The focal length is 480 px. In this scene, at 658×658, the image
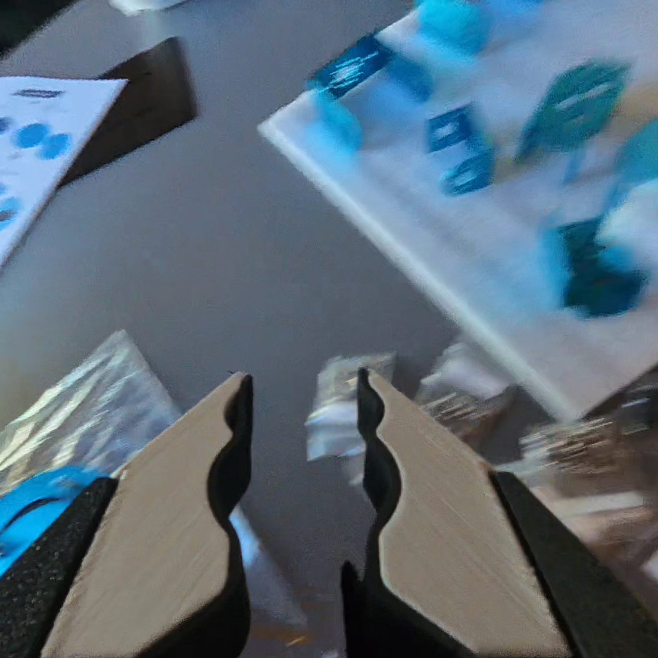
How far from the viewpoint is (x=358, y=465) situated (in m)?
0.239

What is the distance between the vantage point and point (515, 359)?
24.6cm

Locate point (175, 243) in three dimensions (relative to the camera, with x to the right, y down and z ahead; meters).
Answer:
(-0.115, -0.056, 0.369)

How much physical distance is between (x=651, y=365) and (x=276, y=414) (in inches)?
7.33

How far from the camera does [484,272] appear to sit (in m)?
0.279

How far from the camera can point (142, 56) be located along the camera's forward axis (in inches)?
20.44

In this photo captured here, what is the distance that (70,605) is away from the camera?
61 mm

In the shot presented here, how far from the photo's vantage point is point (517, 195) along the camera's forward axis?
300 mm

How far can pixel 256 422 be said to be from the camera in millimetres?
270

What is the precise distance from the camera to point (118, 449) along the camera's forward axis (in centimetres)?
28.4

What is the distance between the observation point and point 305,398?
0.270 m

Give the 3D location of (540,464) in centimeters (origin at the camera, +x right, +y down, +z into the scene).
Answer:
(9.6, 6.5, 21.5)

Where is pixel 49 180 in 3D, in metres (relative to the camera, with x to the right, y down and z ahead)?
(-0.253, -0.124, 0.458)
